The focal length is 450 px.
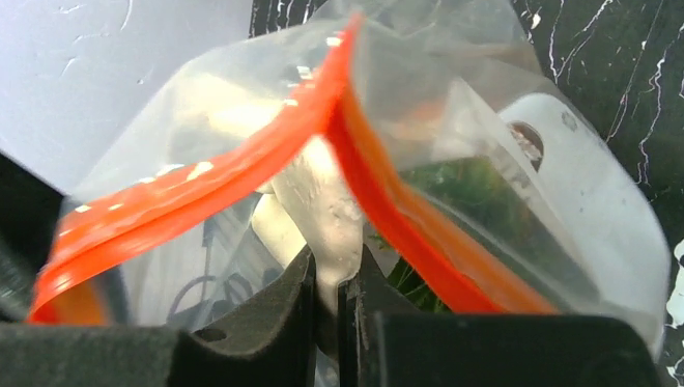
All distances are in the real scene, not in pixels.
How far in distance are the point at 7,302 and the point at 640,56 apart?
0.29 metres

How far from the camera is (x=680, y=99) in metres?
0.22

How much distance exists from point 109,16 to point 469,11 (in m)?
0.47

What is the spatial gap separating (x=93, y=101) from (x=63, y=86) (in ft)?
0.12

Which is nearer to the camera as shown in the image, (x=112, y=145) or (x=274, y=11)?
(x=274, y=11)

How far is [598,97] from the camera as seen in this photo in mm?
253

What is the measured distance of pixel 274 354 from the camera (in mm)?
63

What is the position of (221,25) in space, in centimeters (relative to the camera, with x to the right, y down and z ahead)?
(-17.1, -23.9, 64.6)

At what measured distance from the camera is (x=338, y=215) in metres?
0.12

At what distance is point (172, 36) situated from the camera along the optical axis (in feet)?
2.03

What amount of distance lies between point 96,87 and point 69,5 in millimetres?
99

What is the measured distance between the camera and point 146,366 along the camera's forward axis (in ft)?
0.11

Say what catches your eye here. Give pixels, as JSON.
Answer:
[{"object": "zipper strips", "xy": [207, 185]}]

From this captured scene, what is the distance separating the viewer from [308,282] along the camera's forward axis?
114mm

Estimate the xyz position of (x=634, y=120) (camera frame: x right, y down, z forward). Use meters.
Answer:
(0.159, -0.039, 0.237)

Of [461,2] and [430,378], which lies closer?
[430,378]

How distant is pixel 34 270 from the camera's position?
115 mm
